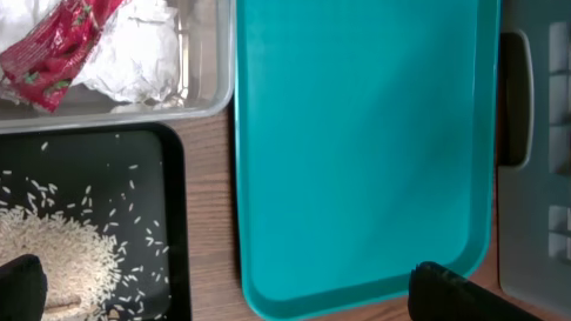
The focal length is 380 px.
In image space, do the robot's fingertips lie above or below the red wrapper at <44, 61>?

Below.

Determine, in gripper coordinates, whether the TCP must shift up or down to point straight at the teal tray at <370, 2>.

up

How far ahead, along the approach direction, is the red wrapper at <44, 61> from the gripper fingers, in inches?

6.6

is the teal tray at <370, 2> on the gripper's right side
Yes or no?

Yes.

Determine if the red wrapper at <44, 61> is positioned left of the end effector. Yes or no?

Yes.

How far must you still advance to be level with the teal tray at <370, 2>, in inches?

12.8

